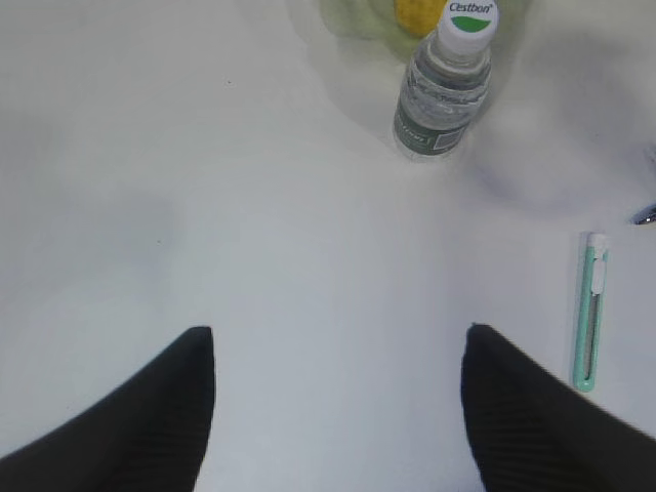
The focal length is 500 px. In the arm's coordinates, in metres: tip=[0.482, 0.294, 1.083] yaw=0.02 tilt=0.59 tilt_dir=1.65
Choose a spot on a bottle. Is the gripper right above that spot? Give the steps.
Bottle: at (446, 81)
Going straight down, the gripper lands at: (346, 348)
Offset right in the image: about 0.064 m
Offset up in the image: about 0.171 m
Image right, in the arm's axes = (cos(yaw), sin(yaw)) = (cos(0.02), sin(0.02)) = (1.000, 0.020)
Image up, in the arm's axes = (-sin(yaw), cos(yaw)) = (-0.020, 1.000)
Move = offset right * image right + offset up * image up = 0.064 * (1.000, 0.020) + 0.171 * (-0.020, 1.000) = (0.061, 0.172) m
Goal = tip + move = (0.482, 0.294) + (0.061, 0.172) = (0.543, 0.466) m
Length of the move = sqrt(0.061^2 + 0.172^2) = 0.182 m
Lined up (within 0.02 m)? 0.182 >= 0.02, so no
